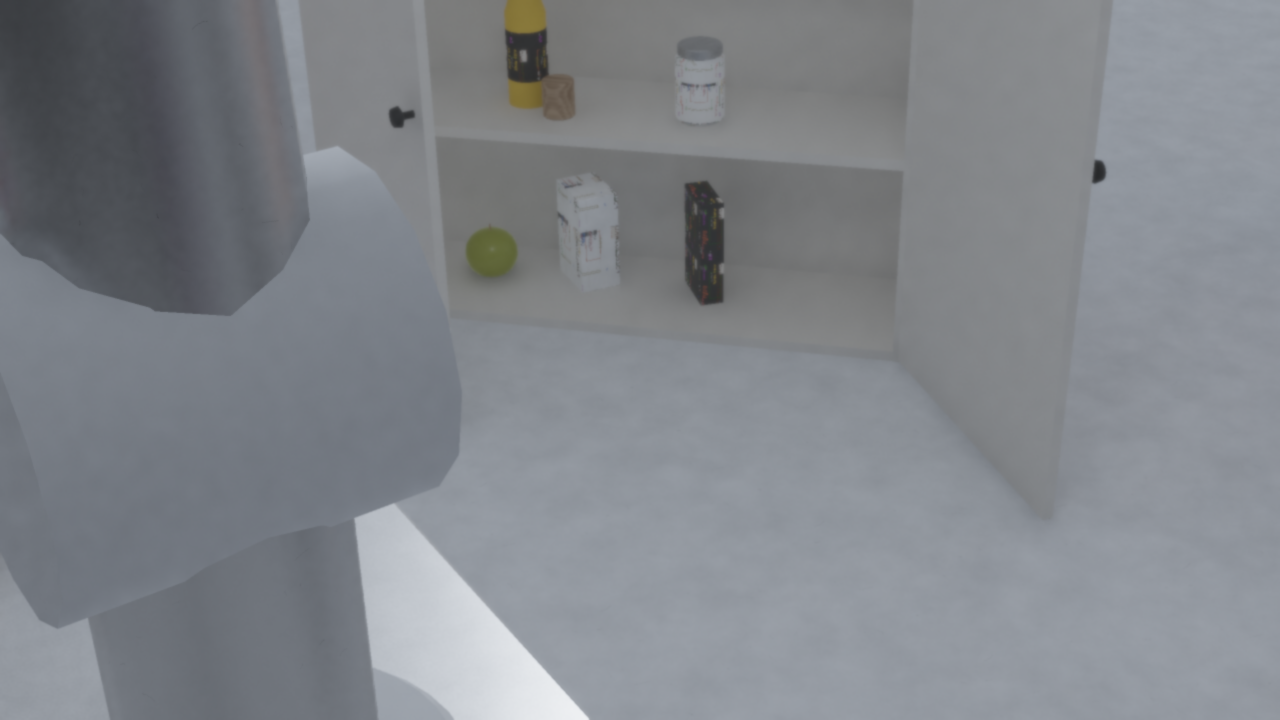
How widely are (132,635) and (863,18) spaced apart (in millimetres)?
2204

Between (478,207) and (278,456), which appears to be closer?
(278,456)

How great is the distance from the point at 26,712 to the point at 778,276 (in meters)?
2.196

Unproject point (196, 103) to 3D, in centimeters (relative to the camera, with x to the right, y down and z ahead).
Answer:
(-9.5, -5.5, 37.4)

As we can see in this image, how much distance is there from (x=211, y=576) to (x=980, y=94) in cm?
182.7

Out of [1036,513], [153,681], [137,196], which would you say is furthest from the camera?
[1036,513]

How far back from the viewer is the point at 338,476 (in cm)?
41.6

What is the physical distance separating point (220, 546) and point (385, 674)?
143mm

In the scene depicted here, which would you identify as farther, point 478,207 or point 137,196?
point 478,207

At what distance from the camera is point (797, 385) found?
246.2cm

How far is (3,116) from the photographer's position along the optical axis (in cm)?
37.5

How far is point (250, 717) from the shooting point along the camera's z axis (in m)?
0.444

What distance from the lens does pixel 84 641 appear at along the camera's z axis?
61.4 centimetres

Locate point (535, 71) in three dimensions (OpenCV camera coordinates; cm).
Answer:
(-15.1, -41.7, 252.8)

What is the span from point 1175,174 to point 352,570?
2.831 metres

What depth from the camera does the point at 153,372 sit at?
38.4cm

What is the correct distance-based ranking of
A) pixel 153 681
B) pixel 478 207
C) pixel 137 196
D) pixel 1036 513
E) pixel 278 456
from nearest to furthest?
pixel 137 196 → pixel 278 456 → pixel 153 681 → pixel 1036 513 → pixel 478 207

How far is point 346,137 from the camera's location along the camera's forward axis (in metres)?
2.417

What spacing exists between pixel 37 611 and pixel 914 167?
6.627 feet

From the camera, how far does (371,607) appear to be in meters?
0.627

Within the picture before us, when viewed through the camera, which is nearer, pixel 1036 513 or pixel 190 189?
pixel 190 189

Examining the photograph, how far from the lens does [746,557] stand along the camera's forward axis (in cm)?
210.8

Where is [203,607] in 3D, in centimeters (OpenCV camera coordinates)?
(-10.6, 6.0, 42.4)
